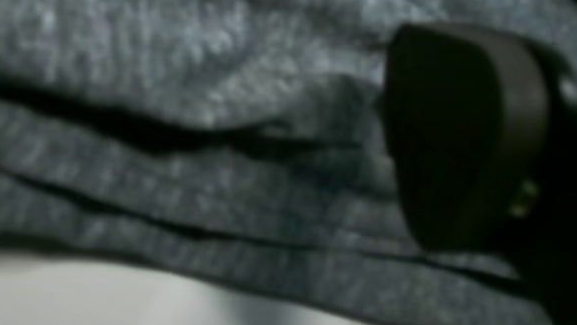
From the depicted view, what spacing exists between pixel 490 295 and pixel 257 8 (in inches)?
5.08

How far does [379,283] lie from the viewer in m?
0.173

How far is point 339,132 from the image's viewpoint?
0.122 m

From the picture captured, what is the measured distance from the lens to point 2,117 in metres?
0.086

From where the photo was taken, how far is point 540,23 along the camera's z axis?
213 mm

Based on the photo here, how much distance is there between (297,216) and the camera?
13.0 cm

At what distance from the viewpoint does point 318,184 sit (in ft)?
0.422

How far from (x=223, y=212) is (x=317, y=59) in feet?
0.131

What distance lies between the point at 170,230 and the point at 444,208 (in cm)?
6.3

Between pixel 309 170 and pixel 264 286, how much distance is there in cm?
4.4

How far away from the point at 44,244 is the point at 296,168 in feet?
0.203

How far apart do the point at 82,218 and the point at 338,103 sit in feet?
0.194

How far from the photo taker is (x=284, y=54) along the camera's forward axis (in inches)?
4.67

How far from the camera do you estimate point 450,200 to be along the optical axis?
8.3 cm

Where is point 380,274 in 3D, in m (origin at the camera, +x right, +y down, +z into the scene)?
(0.026, 0.032, 0.174)

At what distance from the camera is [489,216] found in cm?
8.1

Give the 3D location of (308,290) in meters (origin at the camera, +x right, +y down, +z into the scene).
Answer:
(0.005, 0.035, 0.161)

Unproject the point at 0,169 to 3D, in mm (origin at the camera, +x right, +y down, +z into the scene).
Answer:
(-50, 2, 89)
